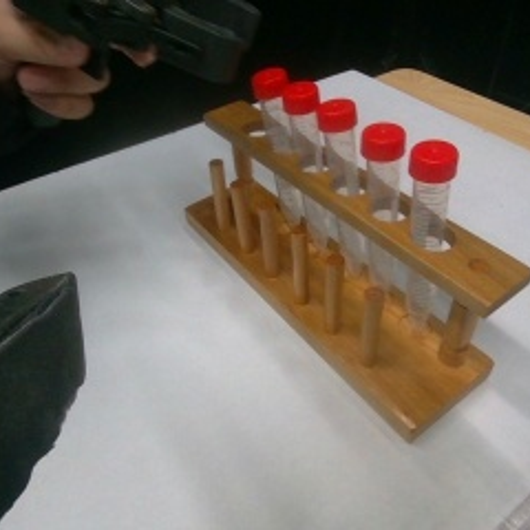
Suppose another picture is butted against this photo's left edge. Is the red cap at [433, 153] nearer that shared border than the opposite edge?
No
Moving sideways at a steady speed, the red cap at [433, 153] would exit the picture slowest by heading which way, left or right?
Left
